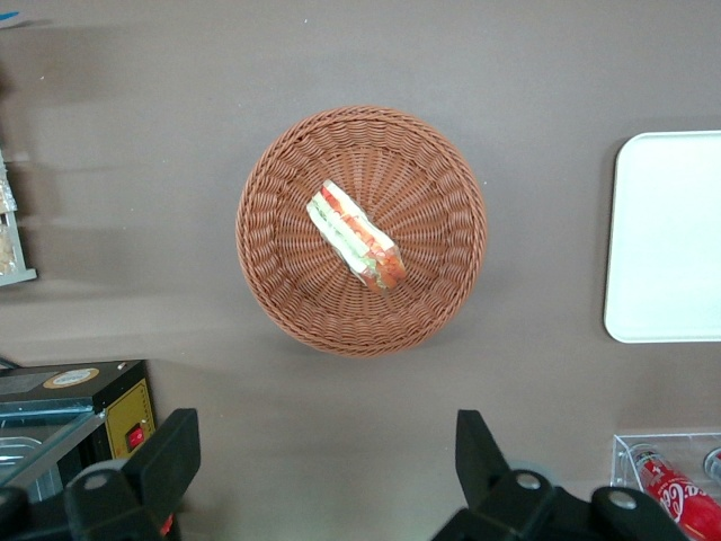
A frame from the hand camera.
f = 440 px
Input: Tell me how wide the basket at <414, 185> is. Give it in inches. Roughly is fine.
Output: 11 in.
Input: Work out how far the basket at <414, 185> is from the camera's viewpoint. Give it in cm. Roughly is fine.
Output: 54 cm.
